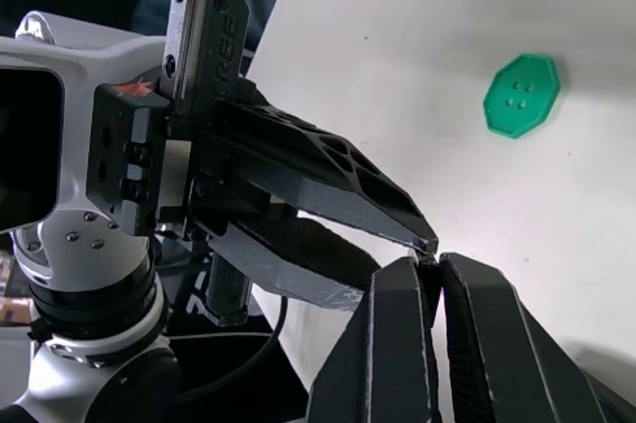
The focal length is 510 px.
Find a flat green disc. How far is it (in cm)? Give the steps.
Pixel: (519, 96)
Edge pixels: (505, 135), (537, 55)
Size in pixels = sqrt((537 - 505)**2 + (135 - 55)**2) = 86 px
Real size ~ 4.4 cm
Depth = focal length * real size / size in pixels = 510 * 4.4 / 86 = 26.1 cm
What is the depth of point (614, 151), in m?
0.224
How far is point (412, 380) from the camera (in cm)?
6.3
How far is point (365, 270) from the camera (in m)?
0.138
